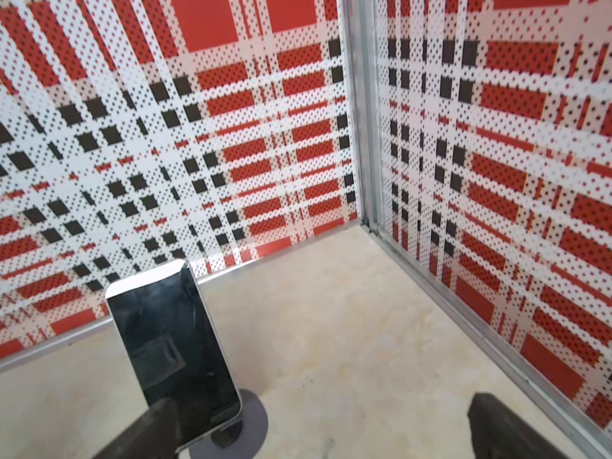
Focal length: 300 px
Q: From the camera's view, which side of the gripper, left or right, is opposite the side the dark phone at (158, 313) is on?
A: right
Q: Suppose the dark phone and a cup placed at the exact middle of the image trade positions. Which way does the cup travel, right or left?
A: left
